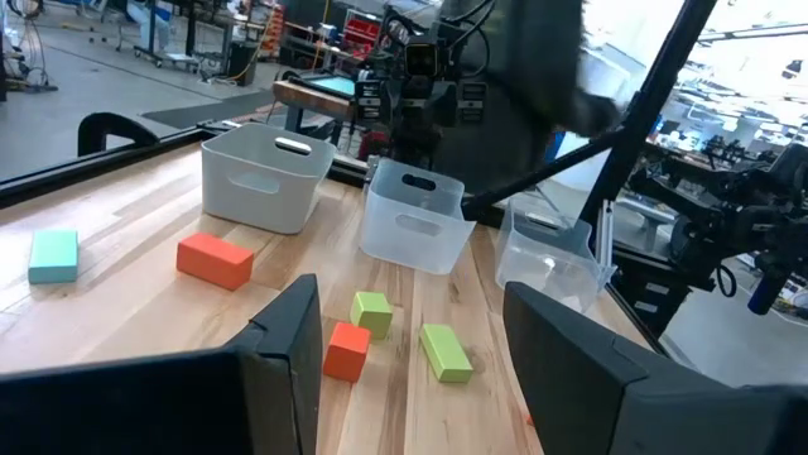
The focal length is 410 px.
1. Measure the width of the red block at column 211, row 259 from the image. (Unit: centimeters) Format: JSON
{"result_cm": 3.8}
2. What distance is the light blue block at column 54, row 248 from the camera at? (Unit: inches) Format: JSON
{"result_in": 13.2}
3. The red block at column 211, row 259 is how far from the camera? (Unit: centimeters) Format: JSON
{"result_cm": 37.1}
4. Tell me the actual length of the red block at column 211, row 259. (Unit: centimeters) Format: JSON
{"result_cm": 6.8}
